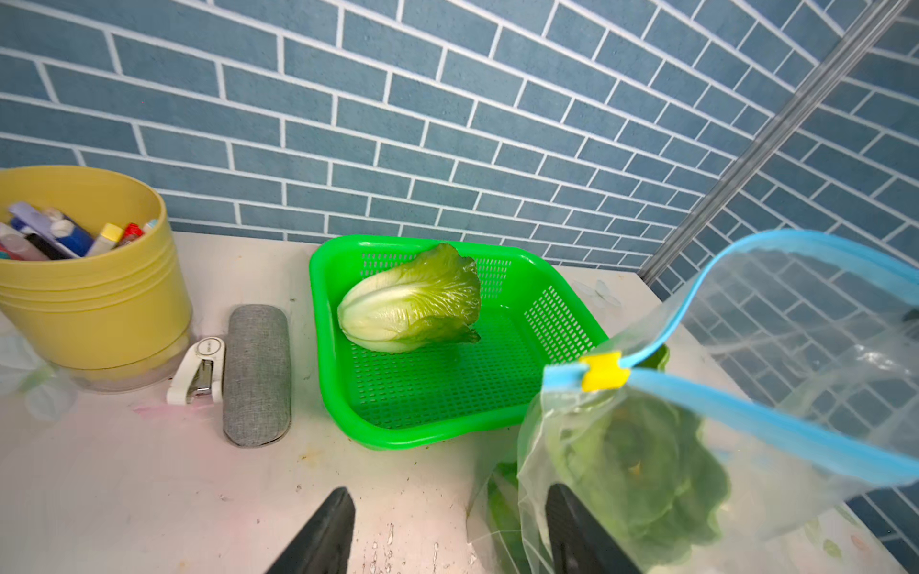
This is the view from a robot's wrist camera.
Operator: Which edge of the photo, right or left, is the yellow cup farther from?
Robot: Right
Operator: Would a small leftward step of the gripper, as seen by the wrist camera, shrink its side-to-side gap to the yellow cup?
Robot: Yes
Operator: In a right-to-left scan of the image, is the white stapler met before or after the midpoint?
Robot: After
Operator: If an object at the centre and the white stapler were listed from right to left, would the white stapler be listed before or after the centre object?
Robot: After
